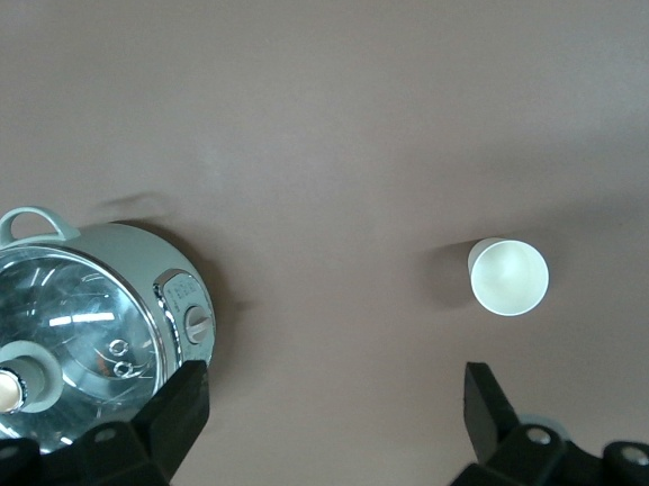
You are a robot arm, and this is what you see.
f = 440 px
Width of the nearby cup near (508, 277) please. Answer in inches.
3.2 inches
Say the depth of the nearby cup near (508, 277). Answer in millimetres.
460 millimetres
